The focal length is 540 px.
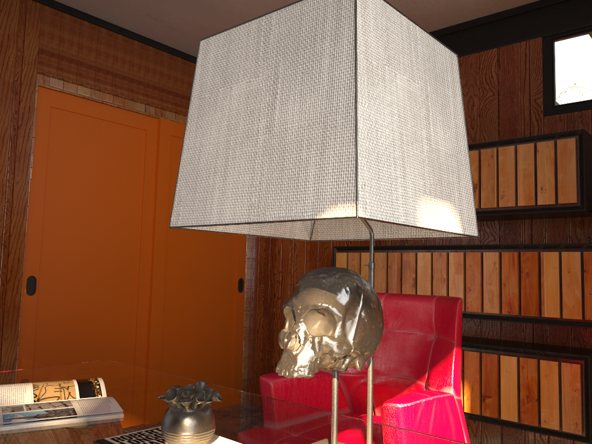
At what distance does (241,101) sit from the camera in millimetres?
706

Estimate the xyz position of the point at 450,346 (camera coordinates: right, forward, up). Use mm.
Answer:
(554, 1959, -445)

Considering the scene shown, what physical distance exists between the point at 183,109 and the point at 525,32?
2263 mm

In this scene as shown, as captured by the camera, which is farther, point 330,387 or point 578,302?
point 578,302

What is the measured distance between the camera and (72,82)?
326 centimetres

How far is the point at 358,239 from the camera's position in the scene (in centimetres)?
93

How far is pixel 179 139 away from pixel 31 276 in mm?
1385

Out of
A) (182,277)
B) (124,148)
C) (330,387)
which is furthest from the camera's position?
(182,277)

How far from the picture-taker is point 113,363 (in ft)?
7.47

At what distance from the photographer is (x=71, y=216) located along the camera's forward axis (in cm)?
328

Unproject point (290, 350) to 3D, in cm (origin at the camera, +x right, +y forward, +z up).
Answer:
(-1, 71, -17)

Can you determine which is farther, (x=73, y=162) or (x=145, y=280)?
(x=145, y=280)

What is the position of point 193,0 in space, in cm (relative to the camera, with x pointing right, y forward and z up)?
(-59, 313, 128)

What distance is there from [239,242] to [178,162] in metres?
0.81

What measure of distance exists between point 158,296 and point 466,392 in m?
2.04

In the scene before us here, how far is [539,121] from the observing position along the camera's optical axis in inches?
119

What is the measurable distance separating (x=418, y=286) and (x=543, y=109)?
46.9 inches

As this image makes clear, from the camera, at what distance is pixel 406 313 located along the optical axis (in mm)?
2263

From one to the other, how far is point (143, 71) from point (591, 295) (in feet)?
9.70

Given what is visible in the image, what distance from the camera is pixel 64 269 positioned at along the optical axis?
10.6 ft

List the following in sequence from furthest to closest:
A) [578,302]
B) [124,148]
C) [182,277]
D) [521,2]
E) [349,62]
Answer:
[182,277] > [124,148] > [521,2] > [578,302] > [349,62]

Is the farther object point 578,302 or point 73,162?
point 73,162

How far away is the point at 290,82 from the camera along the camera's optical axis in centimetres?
65
